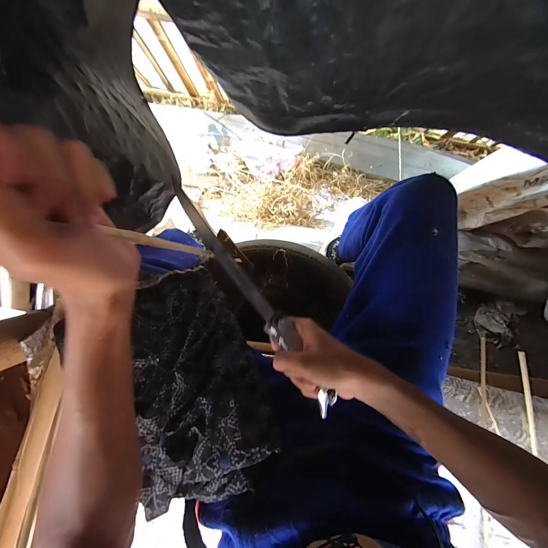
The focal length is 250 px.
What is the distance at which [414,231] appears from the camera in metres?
0.359

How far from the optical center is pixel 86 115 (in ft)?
1.321

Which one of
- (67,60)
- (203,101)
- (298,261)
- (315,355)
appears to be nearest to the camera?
(315,355)

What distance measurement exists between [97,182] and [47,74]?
1.245 ft

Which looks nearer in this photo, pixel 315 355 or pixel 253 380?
pixel 315 355

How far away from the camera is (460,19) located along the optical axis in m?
0.327

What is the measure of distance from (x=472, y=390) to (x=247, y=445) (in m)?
0.407

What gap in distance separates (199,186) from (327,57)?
0.748m

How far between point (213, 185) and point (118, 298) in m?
0.919

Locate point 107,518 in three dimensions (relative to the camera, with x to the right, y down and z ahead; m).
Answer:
(-0.136, 0.200, 0.202)

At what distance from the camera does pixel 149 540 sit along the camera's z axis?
21.51 inches

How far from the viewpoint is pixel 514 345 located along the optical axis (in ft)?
2.932

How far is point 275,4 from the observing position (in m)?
0.290

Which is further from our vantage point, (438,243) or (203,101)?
(203,101)

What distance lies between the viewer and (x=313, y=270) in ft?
2.073

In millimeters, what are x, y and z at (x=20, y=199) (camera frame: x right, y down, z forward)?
(-107, -32, 104)

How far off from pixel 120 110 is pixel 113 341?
1.673 feet

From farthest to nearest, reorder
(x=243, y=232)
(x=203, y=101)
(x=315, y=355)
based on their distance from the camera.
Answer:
(x=203, y=101)
(x=243, y=232)
(x=315, y=355)

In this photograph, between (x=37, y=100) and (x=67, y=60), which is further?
(x=67, y=60)

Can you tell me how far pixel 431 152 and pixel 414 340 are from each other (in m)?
0.831

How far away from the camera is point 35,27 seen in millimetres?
357

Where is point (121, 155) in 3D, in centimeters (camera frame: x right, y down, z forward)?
(-29.1, -22.6, 47.1)

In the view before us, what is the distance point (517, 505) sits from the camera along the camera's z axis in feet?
0.743
